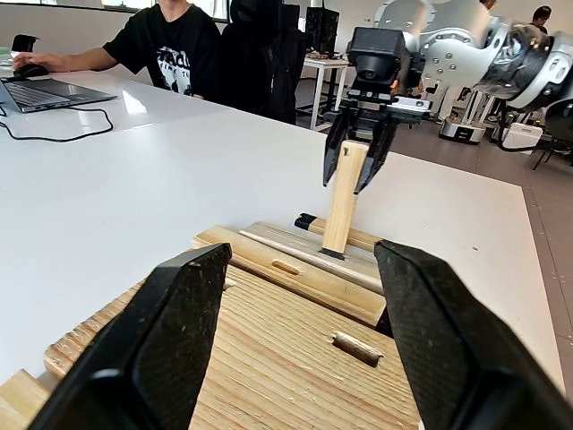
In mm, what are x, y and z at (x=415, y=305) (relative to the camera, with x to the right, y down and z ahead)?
(31, 18, 69)

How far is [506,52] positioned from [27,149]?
0.66 m

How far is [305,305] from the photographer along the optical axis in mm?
233

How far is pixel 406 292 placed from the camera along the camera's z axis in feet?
0.24

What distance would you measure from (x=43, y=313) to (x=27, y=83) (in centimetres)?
88.5

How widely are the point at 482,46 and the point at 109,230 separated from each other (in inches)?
16.66

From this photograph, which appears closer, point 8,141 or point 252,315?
point 252,315

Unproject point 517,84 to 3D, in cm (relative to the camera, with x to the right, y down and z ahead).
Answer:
(21.1, -13.9, 25.4)

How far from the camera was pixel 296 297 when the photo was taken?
0.24 m

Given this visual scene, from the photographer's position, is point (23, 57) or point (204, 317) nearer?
point (204, 317)

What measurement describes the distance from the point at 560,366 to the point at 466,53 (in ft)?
0.97

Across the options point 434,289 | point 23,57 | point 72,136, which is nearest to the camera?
point 434,289

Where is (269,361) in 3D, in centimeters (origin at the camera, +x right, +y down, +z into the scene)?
(-1.7, 8.9, 18.6)

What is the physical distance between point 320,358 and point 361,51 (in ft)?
0.75

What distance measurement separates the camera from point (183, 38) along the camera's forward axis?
91.8cm

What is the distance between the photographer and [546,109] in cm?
26.3

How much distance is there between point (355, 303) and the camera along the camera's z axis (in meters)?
0.24

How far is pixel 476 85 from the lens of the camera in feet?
0.88

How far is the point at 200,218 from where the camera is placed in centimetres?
35.0

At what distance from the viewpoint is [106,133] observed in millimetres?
528

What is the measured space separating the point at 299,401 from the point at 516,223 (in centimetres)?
46.1

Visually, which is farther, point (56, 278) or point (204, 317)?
point (56, 278)

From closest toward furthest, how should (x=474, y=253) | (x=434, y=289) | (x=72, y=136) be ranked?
(x=434, y=289)
(x=474, y=253)
(x=72, y=136)
